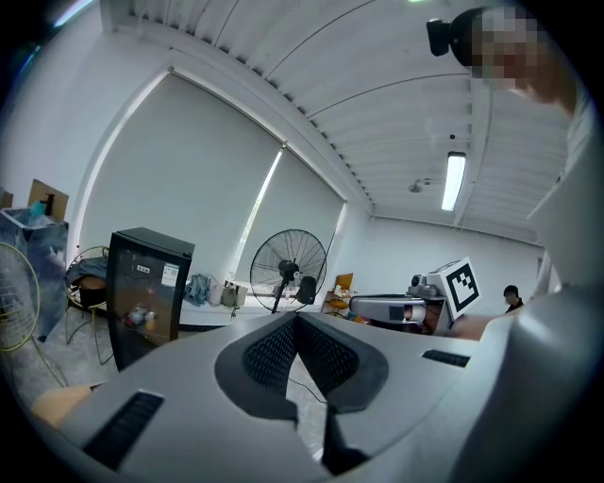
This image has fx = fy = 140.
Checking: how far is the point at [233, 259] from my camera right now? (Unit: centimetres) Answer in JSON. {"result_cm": 164.5}
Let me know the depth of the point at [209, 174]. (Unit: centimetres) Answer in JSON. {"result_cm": 127.6}
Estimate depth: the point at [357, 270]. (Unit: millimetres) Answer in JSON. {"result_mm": 3226}
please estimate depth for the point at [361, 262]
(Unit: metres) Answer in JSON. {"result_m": 3.217}
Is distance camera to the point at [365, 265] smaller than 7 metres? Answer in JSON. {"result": true}
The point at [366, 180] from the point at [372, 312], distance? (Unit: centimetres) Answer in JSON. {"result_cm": 286.1}
